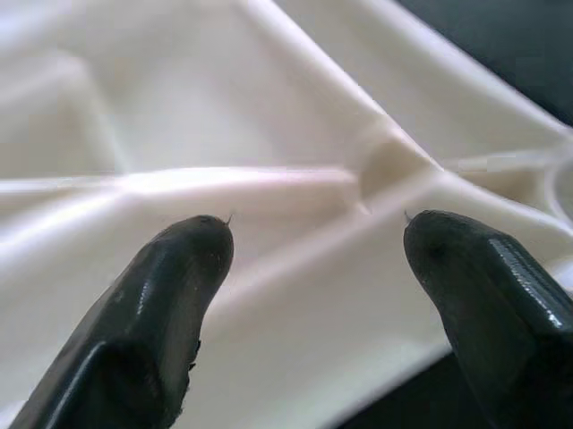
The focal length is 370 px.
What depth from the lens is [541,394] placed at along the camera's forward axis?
58mm

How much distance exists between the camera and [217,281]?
0.09 metres

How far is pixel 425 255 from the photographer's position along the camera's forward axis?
0.09 m

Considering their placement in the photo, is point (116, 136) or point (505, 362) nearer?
point (505, 362)

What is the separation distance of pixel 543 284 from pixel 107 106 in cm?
26.6

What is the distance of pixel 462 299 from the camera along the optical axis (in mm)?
74

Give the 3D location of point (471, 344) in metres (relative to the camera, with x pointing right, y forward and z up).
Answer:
(0.036, 0.072, -0.025)

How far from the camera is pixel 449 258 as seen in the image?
78 mm

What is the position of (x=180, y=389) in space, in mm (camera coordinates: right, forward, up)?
(-21, 70, -33)

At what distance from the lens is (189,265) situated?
73 mm

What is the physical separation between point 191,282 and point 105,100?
22.9cm

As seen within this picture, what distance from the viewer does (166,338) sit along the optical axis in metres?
0.06

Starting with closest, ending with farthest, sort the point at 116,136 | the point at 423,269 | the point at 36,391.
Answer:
the point at 36,391, the point at 423,269, the point at 116,136

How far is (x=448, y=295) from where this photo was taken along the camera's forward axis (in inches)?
3.13

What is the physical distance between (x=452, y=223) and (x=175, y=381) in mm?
66

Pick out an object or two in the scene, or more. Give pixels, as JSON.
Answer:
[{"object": "ribbed underside", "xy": [268, 180]}]

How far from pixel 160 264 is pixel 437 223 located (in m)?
0.06
